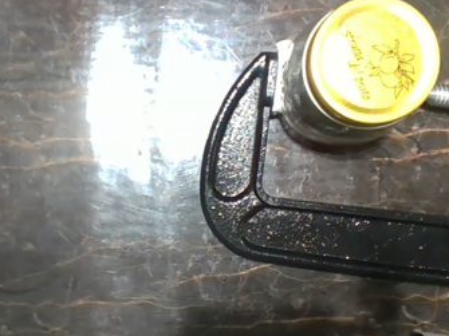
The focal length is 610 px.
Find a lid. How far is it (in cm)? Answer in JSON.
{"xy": [371, 51], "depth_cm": 33.1}
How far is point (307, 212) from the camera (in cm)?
41.7
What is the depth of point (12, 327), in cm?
42.6
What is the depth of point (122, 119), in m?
0.423
